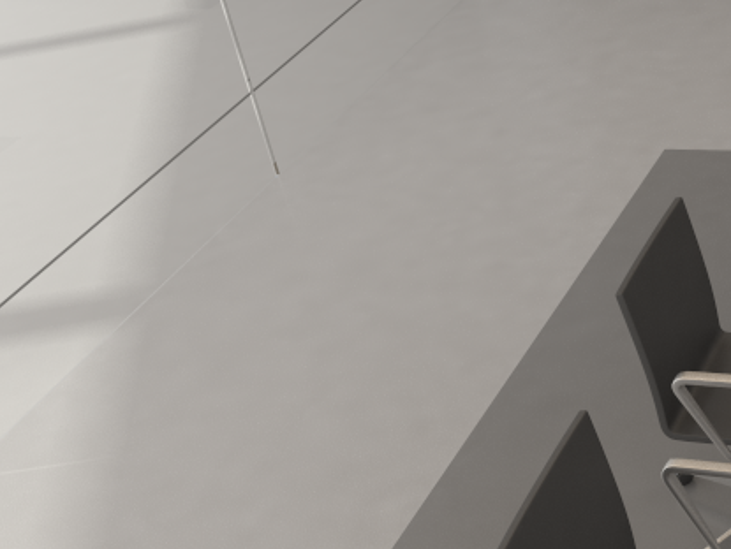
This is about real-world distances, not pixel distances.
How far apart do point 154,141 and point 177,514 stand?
1603mm

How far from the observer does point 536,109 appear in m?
6.14

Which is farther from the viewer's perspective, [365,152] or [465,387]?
[365,152]

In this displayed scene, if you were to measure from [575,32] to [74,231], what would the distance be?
254cm

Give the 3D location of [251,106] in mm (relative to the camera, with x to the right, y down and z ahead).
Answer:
(-423, -633, 6007)

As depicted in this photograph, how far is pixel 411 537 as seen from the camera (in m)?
4.05

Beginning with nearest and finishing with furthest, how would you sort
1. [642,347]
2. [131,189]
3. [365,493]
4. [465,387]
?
1. [642,347]
2. [365,493]
3. [465,387]
4. [131,189]

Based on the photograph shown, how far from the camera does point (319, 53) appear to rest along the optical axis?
251 inches

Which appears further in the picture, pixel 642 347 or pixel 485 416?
pixel 485 416

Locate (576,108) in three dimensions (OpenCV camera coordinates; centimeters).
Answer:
(82, -65, 607)

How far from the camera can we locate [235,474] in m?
4.51

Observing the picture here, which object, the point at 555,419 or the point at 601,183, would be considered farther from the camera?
the point at 601,183

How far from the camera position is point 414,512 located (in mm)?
4145

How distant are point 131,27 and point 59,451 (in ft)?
4.86

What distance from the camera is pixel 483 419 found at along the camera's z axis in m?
4.42

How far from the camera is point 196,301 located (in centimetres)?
545

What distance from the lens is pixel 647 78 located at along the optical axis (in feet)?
20.2

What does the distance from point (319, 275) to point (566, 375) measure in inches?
47.0

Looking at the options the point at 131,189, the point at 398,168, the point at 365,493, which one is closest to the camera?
the point at 365,493

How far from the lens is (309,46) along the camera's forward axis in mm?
6318

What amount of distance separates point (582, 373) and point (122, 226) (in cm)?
177

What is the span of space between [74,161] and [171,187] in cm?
50

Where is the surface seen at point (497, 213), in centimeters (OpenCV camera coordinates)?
(46, -21, 547)
